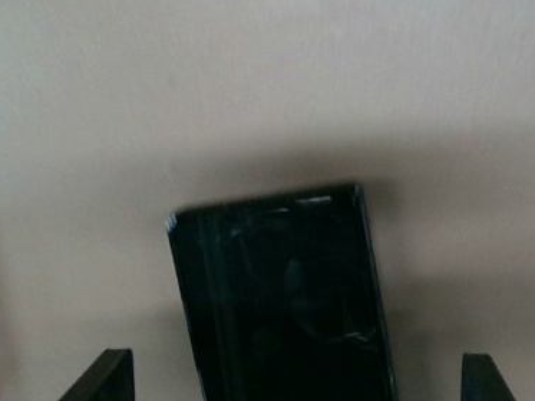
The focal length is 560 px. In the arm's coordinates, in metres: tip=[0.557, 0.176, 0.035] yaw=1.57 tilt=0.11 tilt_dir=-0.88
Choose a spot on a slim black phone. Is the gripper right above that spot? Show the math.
Slim black phone: at (280, 292)
Going straight down, the gripper lands at: (311, 320)
Error right in the picture ≈ -0.010 m
Error up in the picture ≈ 0.010 m
Picture right, in the arm's axes = (cos(yaw), sin(yaw)) = (cos(1.57), sin(1.57)) = (0.001, 1.000)
Picture up, in the arm's axes = (-sin(yaw), cos(yaw)) = (-1.000, 0.001)
Move = error right * picture right + error up * picture up = -0.010 * (0.001, 1.000) + 0.010 * (-1.000, 0.001) = (-0.010, -0.010) m
New position = tip + move = (0.557, 0.176) + (-0.010, -0.010) = (0.547, 0.166) m
Distance to move = sqrt((-0.010)^2 + (-0.010)^2) = 0.014 m
Lined up (within 0.02 m)? 0.014 < 0.02, so yes
